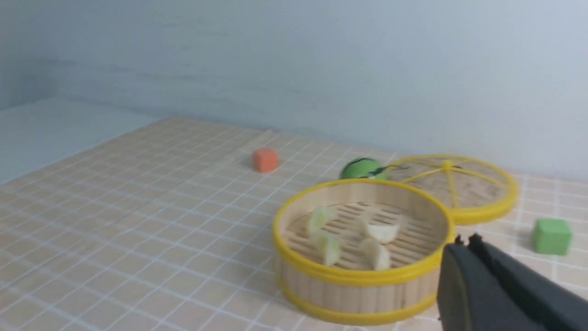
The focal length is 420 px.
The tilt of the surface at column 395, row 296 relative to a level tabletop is 89°.
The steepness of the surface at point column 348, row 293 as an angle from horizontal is 88°.
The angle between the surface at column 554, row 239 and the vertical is 6°.
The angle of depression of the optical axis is 25°.
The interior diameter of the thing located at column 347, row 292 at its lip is 21.5 centimetres.
